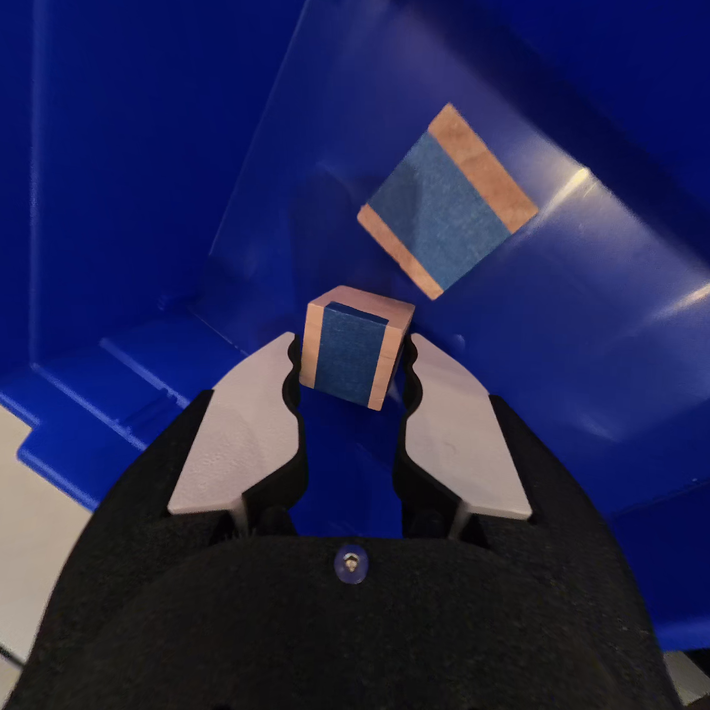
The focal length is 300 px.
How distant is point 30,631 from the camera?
1472mm

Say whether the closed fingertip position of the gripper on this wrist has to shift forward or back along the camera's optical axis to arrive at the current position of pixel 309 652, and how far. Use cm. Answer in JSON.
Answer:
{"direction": "back", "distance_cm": 10.4}

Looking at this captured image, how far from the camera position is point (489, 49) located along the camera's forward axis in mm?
100

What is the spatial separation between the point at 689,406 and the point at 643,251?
0.073m

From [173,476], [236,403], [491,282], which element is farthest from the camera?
[491,282]

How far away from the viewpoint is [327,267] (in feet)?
0.488

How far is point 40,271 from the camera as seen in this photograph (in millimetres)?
101

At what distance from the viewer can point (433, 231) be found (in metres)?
0.093

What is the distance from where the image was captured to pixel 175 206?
0.411ft

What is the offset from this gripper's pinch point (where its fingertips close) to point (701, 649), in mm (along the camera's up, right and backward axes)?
(-179, 202, -29)

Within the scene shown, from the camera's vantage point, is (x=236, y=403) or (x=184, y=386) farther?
(x=184, y=386)

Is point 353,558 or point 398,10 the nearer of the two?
point 353,558

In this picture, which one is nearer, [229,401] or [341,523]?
[229,401]

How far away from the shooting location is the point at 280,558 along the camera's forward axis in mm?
50

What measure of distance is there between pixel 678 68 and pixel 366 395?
0.125 m

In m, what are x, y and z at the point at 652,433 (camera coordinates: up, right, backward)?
(-0.036, 0.137, -0.137)

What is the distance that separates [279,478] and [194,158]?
125 millimetres

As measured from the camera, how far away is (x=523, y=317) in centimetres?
13.2

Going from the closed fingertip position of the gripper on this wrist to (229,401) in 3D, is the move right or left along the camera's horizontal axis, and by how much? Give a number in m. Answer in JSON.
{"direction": "left", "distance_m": 0.036}

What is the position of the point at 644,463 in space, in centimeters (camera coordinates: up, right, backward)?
(-5.3, 14.0, -14.4)

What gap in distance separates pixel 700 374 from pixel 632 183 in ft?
0.272

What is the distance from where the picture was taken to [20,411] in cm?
11.4

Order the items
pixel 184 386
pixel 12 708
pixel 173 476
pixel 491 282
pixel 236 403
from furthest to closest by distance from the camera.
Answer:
1. pixel 184 386
2. pixel 491 282
3. pixel 236 403
4. pixel 173 476
5. pixel 12 708

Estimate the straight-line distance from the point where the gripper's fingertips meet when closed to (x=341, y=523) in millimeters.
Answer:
95

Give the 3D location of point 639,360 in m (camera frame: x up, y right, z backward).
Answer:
(-0.002, 0.120, -0.126)

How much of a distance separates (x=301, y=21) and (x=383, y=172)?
6.0 cm

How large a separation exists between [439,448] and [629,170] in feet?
0.382
